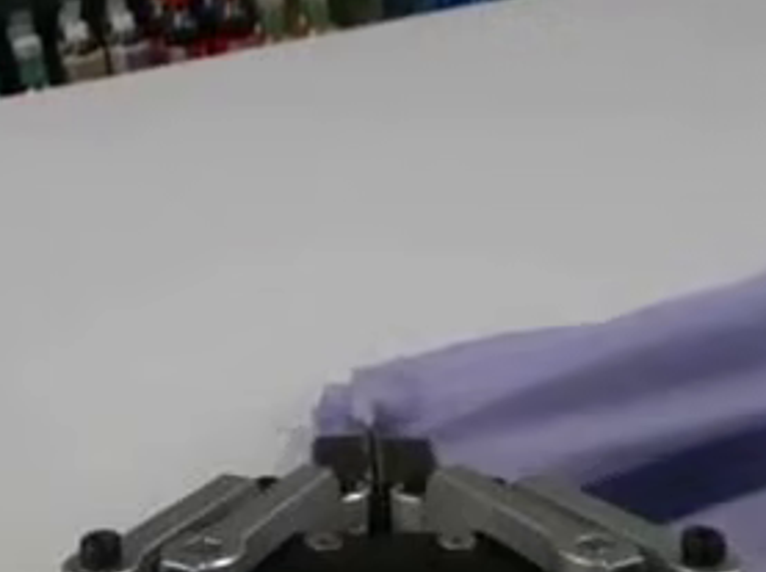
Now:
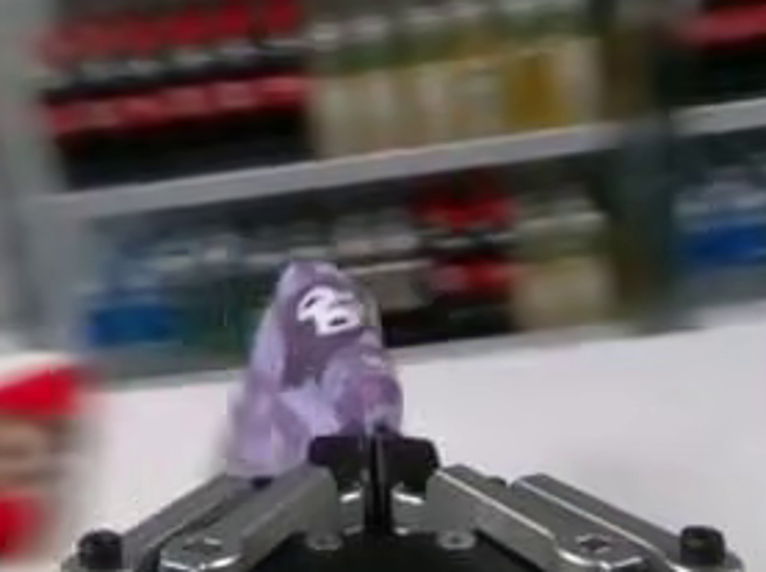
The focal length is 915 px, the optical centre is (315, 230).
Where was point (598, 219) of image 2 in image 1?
out of view
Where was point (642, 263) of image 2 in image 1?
hidden
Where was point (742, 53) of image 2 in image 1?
out of view
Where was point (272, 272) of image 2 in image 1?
out of view
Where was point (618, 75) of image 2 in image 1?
out of view
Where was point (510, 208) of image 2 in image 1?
out of view
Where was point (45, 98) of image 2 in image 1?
out of view
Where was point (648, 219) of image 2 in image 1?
out of view
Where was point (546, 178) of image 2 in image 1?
out of view
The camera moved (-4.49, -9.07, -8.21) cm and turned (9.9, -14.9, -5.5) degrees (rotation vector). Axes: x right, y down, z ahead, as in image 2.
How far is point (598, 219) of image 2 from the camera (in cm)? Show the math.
Same point in image 1: out of view, so can't triangulate
Depth by eye ≈ 145.7 cm
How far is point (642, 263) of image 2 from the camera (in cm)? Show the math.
Same point in image 1: hidden, so can't triangulate
Depth by eye ≈ 139.0 cm
